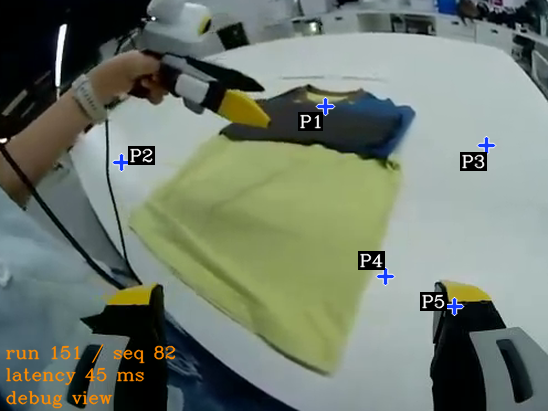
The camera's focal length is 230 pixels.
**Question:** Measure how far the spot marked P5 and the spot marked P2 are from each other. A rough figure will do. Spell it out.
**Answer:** seventy-five centimetres

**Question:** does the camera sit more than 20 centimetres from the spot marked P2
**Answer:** yes

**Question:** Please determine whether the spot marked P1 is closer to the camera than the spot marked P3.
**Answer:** no

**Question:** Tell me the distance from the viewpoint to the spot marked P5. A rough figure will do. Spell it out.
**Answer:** seven centimetres

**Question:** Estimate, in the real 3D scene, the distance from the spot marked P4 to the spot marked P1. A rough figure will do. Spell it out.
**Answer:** thirty-two centimetres

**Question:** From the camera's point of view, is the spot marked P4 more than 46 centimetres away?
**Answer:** no

